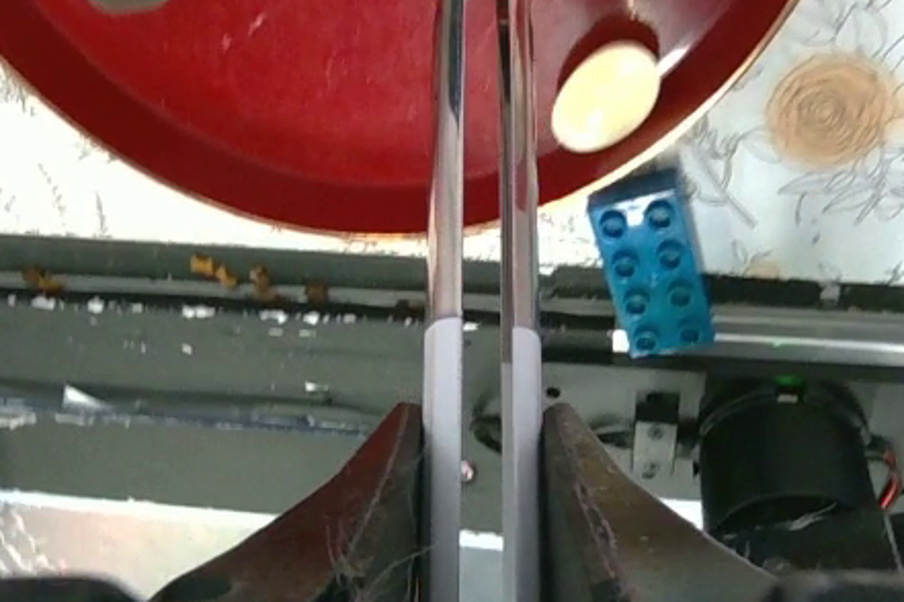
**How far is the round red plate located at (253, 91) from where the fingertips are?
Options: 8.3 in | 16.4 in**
8.3 in

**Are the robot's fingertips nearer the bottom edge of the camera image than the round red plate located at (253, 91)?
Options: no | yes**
yes

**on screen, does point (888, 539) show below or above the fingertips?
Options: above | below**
below

